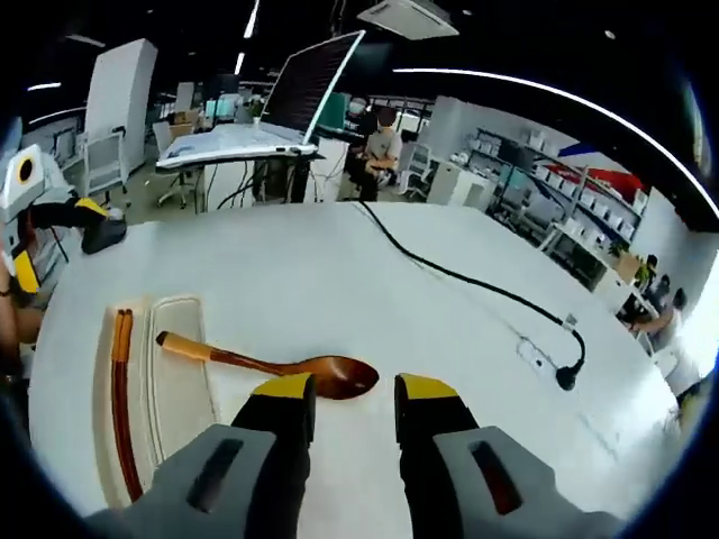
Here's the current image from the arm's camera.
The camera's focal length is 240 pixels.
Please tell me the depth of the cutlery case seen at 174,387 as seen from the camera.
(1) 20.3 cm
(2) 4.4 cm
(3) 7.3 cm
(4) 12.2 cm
4
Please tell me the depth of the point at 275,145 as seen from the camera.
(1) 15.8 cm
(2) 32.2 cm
2
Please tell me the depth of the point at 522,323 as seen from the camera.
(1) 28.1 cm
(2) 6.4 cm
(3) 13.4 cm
1
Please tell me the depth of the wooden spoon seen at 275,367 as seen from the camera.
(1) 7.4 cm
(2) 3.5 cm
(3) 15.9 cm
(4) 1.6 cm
3
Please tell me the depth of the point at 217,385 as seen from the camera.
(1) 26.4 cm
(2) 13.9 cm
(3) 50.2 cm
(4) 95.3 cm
2
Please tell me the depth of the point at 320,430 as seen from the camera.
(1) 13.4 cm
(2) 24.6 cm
1
